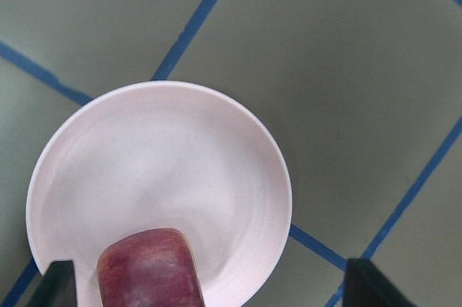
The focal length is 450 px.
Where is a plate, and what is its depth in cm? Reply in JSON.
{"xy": [158, 153], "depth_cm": 34.3}
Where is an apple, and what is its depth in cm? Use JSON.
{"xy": [147, 278], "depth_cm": 28.9}
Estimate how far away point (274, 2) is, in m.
0.34
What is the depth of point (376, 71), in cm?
36.4
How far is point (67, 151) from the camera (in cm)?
32.4
